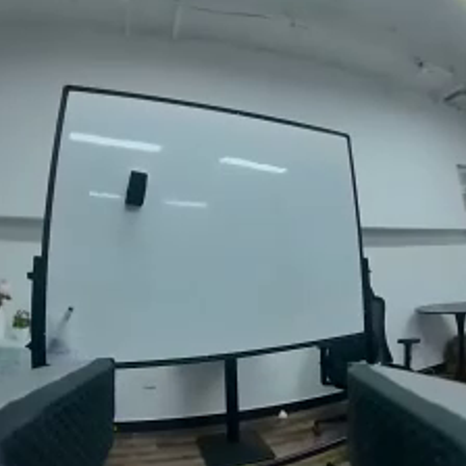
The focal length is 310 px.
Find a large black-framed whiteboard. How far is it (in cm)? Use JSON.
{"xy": [204, 227], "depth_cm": 106.0}
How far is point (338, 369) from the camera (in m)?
2.055
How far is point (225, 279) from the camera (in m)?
1.047
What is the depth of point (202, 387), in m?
2.117
